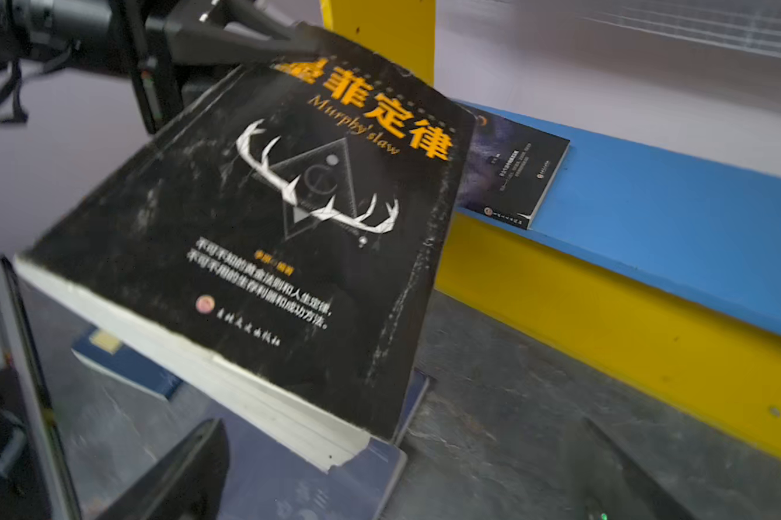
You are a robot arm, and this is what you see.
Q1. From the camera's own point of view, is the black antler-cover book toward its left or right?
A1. left

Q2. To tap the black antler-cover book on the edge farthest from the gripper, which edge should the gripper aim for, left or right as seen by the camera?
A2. left

